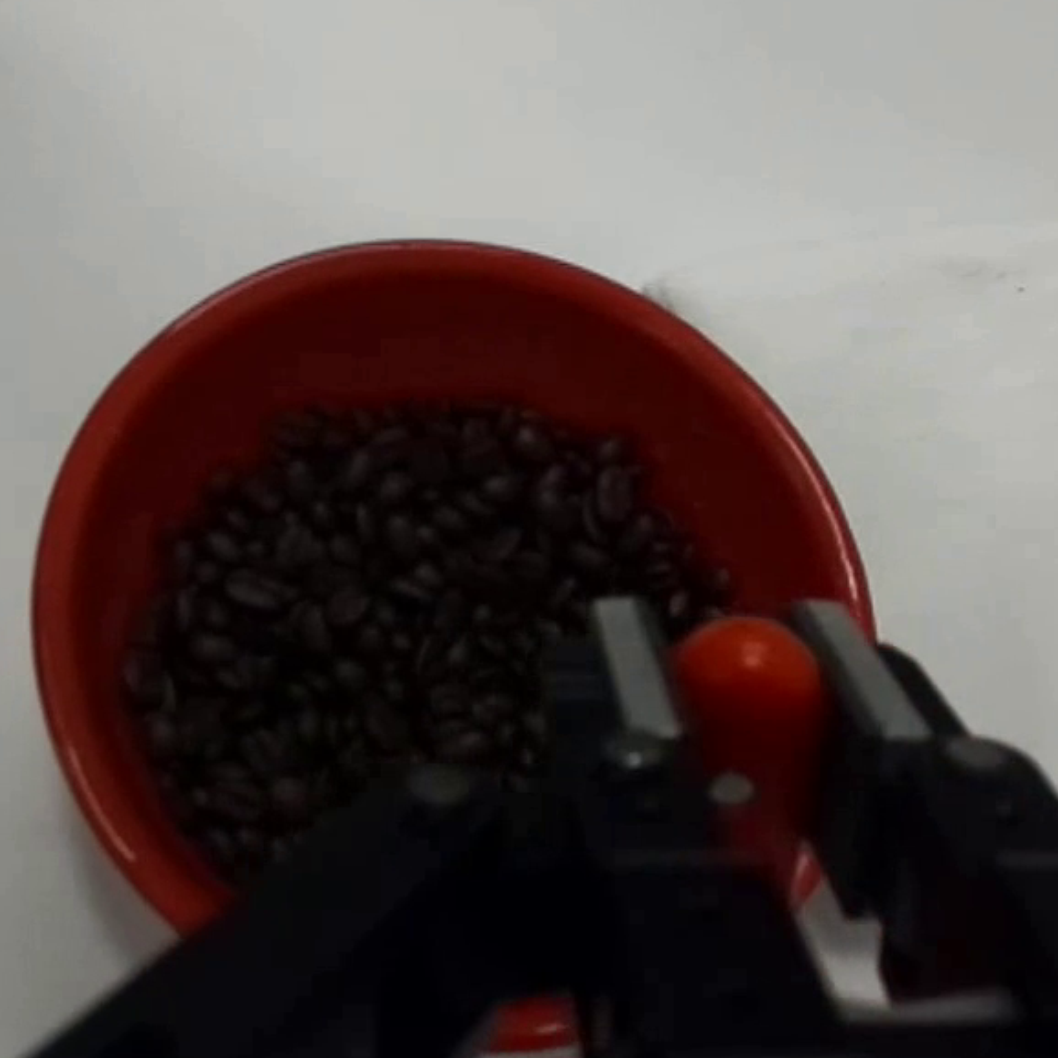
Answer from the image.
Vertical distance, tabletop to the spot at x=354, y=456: 2.9 centimetres
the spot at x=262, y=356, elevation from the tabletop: 4.4 centimetres
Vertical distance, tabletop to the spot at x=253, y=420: 3.1 centimetres
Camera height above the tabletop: 28.3 centimetres
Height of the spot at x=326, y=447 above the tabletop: 2.9 centimetres
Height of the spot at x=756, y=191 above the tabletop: 0.0 centimetres
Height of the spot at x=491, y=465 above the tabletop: 2.9 centimetres
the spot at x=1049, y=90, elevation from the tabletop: 0.0 centimetres
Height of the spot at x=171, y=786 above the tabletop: 3.1 centimetres
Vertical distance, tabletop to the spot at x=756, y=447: 4.8 centimetres
